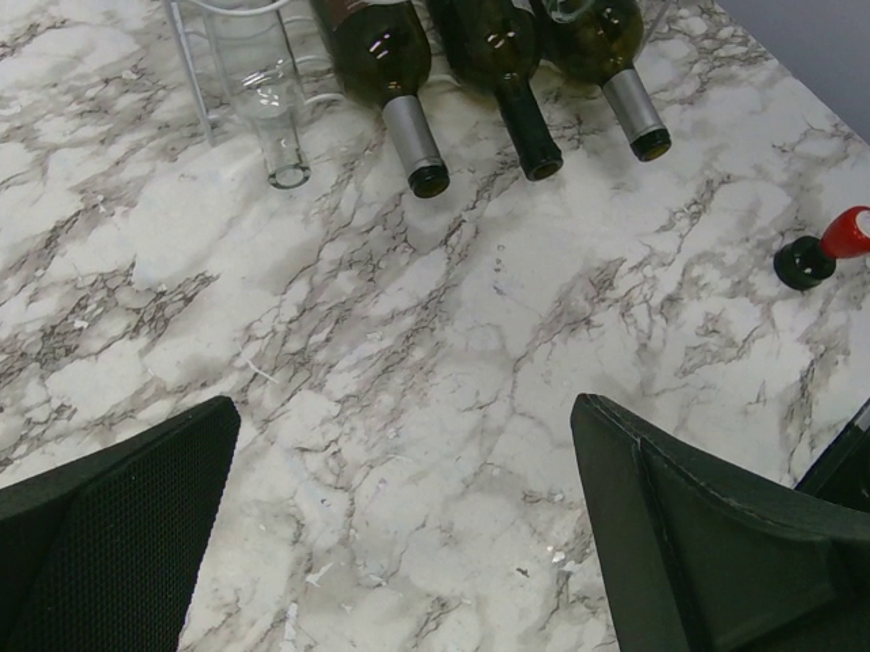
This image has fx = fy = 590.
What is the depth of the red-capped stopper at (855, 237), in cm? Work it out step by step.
Actual size ≈ 3.4 cm
Opposite edges: (847, 210), (861, 254)
Apparent size = √((861 - 847)² + (254 - 210)²) = 46 px
Distance = focal length · actual size / apparent size = 590 · 3.4 / 46 = 43.6 cm
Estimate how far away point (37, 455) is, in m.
0.353
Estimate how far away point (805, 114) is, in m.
0.553
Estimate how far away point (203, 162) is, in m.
0.435
